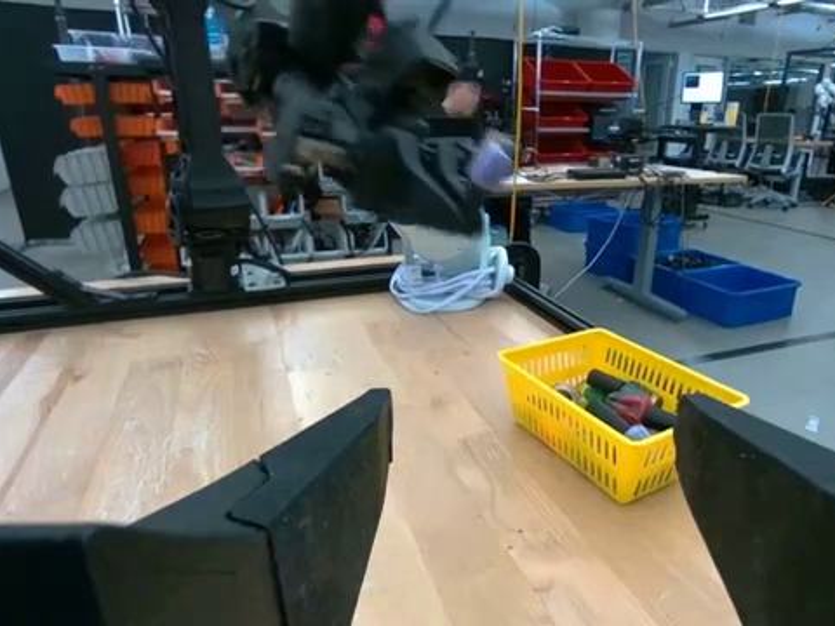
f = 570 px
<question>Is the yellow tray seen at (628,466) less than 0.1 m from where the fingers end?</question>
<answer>nope</answer>
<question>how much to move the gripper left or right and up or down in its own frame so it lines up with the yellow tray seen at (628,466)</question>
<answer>right by 0.083 m, down by 0.151 m</answer>
